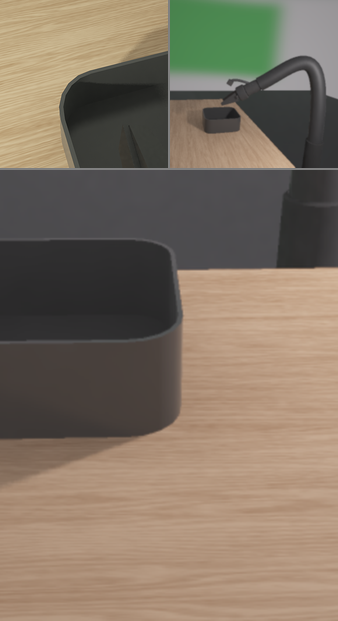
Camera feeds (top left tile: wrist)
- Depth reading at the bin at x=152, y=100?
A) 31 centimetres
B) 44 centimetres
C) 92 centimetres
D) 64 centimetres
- A
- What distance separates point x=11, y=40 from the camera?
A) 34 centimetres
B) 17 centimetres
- A
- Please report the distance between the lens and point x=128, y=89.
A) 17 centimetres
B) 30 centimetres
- B
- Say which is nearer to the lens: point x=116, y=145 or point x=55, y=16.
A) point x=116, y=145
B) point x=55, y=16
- A
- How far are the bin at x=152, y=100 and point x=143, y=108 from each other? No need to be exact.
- 2 centimetres
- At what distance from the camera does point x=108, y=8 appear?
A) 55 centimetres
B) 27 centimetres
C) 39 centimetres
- C
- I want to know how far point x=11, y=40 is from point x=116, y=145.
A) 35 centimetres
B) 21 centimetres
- B
